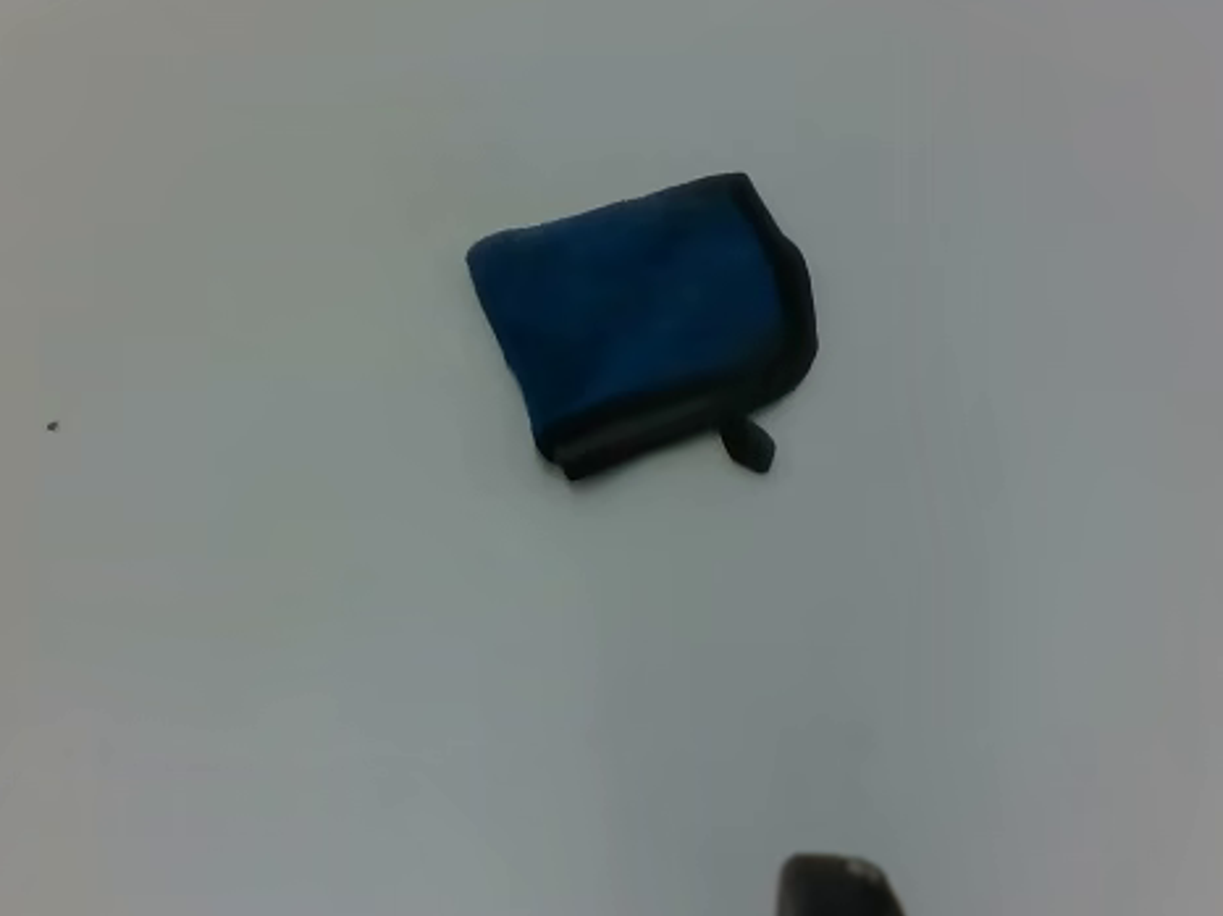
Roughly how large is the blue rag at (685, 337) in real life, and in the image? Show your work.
Physical size ≈ 11.2 cm
Opposite edges: (518, 382), (813, 304)
Size in pixels = √((813 - 518)² + (382 - 304)²) = 305 px
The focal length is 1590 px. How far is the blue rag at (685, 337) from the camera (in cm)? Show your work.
Depth = focal length × physical size / size in pixels = 1590 × 11.2 / 305 = 58.4 cm
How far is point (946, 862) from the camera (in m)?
0.479
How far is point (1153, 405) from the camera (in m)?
0.563
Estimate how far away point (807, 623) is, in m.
0.524
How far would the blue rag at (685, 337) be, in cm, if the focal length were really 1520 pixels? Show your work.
Depth = focal length × physical size / size in pixels = 1520 × 11.2 / 305 = 55.8 cm
